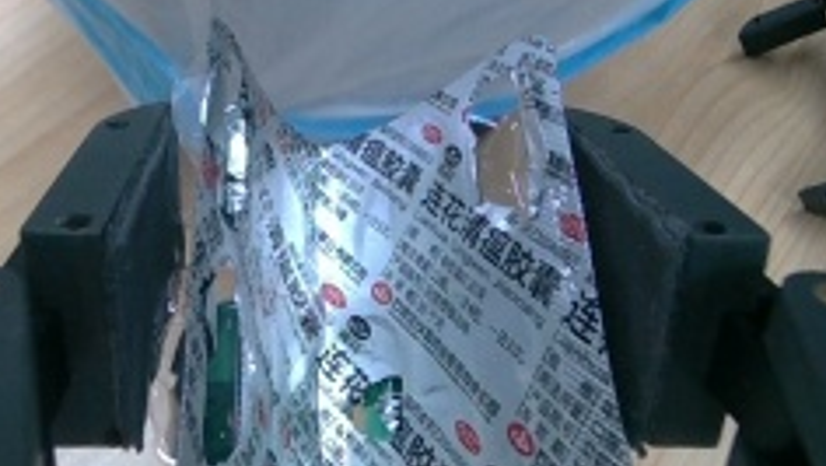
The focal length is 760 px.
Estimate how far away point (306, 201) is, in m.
0.101
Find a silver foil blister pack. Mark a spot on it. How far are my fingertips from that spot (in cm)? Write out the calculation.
Where the fingertips would meet: pixel (379, 189), depth ≈ 11.2 cm
Silver foil blister pack: pixel (397, 376), depth ≈ 9.2 cm
Ahead = object depth − fingertip depth = 9.2 − 11.2 = -2.0 cm
Right of the fingertips ≈ 0.0 cm
Down from the fingertips ≈ 2.2 cm
Straight-line distance = √(ahead² + right² + down²) = √((-2.0)² + 0.0² + 2.2²) = 3.0 cm
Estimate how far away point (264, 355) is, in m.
0.092
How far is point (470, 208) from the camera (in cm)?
9.8
